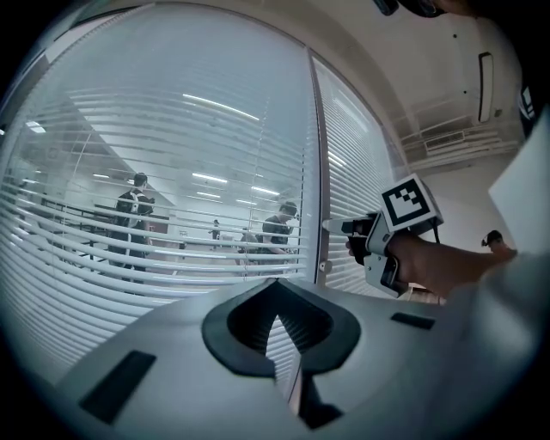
the point at (257,110) to the point at (265,163) straight line (cm) = 13.9
distance from the point at (346,265) to the point at (296,263) (cm) = 19.2
the point at (257,110) observed depth (cm) = 24.3
the point at (350,136) vs the point at (296,263) nearer camera = point at (296,263)
farthest of the point at (346,265) and the point at (292,169) = point at (346,265)
camera-to-point at (263,123) distance (cm) = 24.9
the point at (265,163) camera distance (cm) = 24.6
the point at (263,123) → the point at (292,169) length (cm) = 12.4
